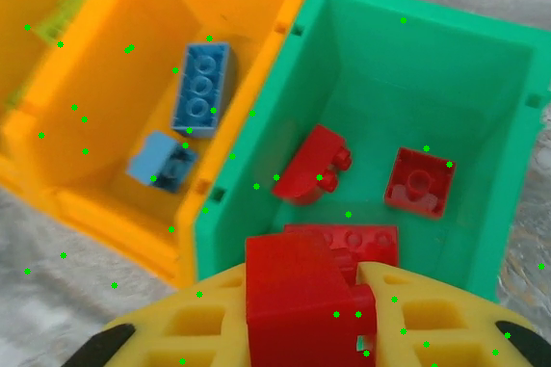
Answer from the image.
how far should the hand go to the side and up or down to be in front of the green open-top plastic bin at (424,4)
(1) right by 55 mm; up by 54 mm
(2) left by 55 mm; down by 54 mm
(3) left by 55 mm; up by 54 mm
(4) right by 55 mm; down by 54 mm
1
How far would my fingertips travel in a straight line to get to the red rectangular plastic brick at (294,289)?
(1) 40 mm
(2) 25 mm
2
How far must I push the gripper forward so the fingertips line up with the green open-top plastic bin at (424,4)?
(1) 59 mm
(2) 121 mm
2
